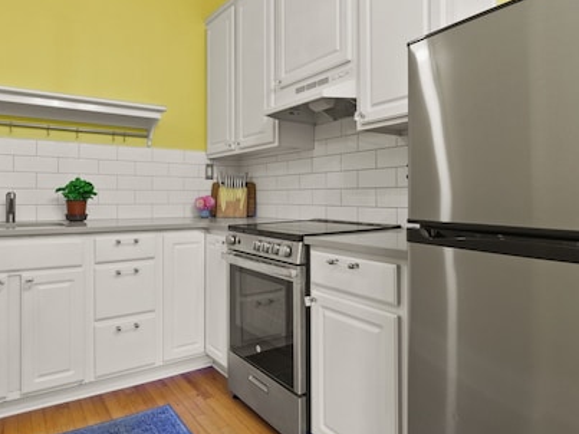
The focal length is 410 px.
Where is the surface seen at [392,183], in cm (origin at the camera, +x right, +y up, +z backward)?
(52, 18, -216)

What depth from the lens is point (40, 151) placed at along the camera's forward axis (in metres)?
2.46

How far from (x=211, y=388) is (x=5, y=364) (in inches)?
42.3

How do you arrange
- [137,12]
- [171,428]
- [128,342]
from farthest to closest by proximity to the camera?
1. [137,12]
2. [128,342]
3. [171,428]

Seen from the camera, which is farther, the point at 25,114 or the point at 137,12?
the point at 137,12

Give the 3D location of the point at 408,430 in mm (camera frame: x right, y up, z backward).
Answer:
(313, -571, -1165)

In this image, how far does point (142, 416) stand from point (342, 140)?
1826mm

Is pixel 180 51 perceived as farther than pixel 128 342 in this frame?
Yes

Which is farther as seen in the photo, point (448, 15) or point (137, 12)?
point (137, 12)

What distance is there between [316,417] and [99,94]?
7.82 ft

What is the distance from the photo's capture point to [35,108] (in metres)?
2.38

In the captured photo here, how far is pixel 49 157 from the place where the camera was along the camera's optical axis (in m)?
2.49

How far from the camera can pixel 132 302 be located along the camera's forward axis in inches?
89.7

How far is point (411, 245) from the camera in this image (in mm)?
1118

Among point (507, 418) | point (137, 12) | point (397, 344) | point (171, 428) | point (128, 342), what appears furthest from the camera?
point (137, 12)

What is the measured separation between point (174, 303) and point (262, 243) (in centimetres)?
84

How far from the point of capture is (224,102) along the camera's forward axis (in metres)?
2.90

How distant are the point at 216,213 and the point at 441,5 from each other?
2012 millimetres

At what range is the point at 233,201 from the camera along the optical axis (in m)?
3.03

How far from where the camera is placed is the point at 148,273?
233 centimetres

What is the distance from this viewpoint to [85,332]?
2.13 metres

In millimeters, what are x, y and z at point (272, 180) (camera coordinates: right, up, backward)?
(-138, 272, -3018)

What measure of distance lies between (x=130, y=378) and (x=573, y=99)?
2.40 m
